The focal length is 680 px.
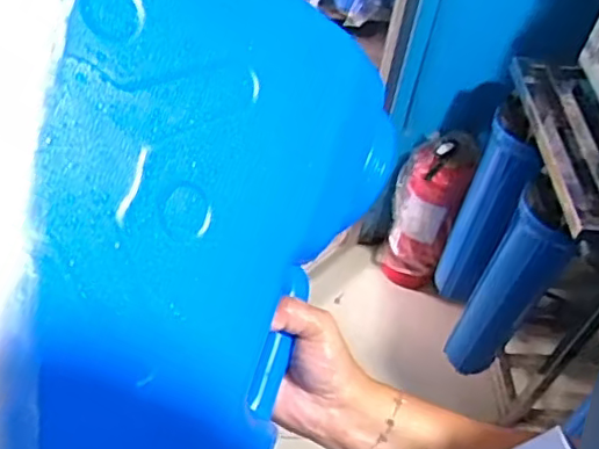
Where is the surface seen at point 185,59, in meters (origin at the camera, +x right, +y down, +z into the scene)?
(-0.057, -0.082, 0.335)

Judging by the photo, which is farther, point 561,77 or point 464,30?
point 464,30

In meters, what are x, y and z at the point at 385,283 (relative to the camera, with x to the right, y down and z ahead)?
(0.223, 0.153, 1.794)

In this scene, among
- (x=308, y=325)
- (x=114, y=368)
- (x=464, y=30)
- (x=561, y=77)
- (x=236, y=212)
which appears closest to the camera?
(x=114, y=368)

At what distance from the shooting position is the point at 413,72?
1.676 m

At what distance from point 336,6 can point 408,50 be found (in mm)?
727

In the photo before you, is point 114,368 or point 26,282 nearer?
point 26,282

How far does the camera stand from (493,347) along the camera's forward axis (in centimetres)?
147.1

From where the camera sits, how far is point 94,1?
0.302 metres

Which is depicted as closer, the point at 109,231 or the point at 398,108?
the point at 109,231

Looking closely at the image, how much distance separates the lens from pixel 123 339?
31.1 centimetres

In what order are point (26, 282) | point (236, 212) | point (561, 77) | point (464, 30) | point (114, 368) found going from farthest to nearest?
1. point (464, 30)
2. point (561, 77)
3. point (236, 212)
4. point (114, 368)
5. point (26, 282)

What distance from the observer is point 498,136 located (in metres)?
1.283

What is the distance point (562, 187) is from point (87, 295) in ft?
3.230

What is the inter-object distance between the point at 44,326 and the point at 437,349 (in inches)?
59.76

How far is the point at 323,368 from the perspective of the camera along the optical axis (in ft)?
1.500

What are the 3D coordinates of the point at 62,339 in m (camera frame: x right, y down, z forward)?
(-0.103, 0.050, 0.290)

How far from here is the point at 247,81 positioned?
1.192ft

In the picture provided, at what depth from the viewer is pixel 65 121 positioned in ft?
0.960

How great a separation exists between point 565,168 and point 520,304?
313mm

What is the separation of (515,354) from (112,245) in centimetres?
146.1

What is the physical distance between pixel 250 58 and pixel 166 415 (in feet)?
0.627

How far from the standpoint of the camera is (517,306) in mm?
1340
